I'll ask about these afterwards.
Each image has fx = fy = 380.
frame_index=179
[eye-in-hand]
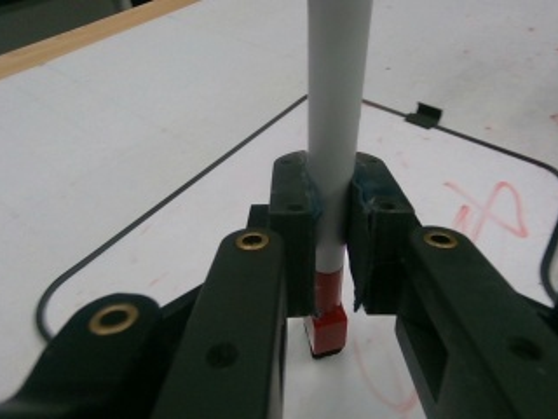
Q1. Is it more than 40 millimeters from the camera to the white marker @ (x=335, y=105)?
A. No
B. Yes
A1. B. Yes

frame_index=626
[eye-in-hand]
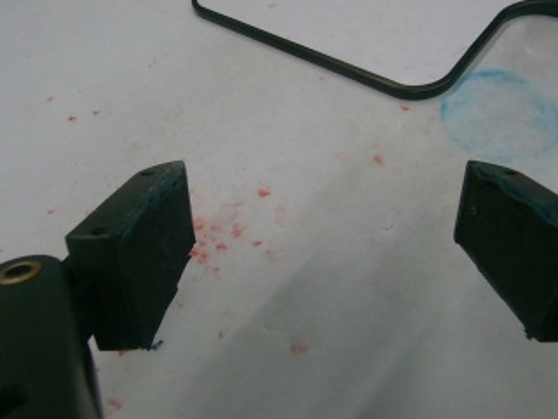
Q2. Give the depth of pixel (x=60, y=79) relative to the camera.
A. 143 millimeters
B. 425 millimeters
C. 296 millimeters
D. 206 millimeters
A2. D. 206 millimeters

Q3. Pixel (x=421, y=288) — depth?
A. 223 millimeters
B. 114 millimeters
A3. B. 114 millimeters

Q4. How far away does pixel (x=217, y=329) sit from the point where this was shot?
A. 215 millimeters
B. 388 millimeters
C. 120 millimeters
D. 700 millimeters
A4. C. 120 millimeters

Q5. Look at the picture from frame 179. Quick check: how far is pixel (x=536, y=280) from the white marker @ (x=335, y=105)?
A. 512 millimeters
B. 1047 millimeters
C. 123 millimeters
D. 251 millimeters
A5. C. 123 millimeters

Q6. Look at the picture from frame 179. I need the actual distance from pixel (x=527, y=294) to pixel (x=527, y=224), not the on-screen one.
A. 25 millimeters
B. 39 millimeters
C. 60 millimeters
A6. B. 39 millimeters

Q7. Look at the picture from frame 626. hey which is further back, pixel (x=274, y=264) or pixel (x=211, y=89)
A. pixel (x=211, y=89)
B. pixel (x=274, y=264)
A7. A. pixel (x=211, y=89)

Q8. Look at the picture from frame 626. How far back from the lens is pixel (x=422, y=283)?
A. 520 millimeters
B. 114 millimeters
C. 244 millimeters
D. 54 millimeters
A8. B. 114 millimeters

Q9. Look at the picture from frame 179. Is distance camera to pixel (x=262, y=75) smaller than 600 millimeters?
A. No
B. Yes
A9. B. Yes

